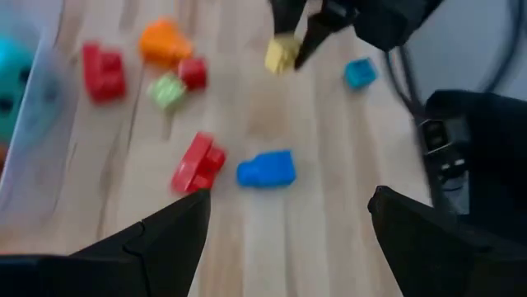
To drag the orange plastic block at <165, 45> toward the middle of the image, which side of it do you hold, right or left?
1. left 2. right
Answer: 2.
If a person has spotted the orange plastic block at <165, 45>, is looking rightward in the picture the right advice for finding the yellow studded block at <284, 45>?
1. yes 2. no
Answer: 1.
